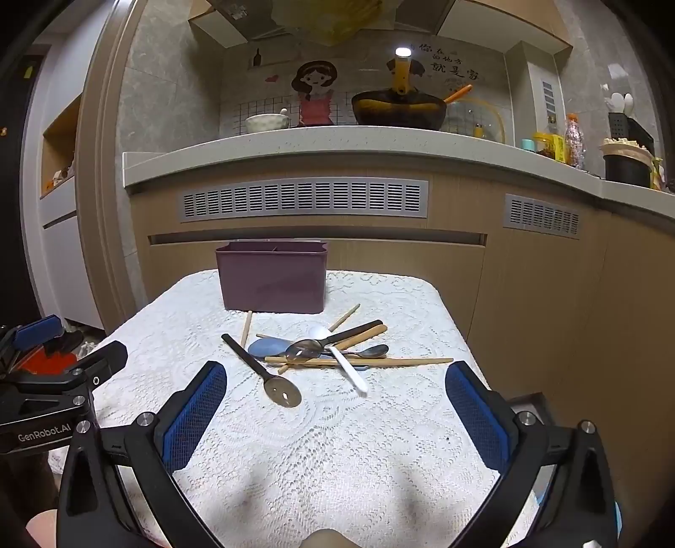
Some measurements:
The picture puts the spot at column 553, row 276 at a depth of 52 cm.
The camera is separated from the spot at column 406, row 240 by 54 cm.
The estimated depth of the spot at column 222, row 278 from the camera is 41 cm.
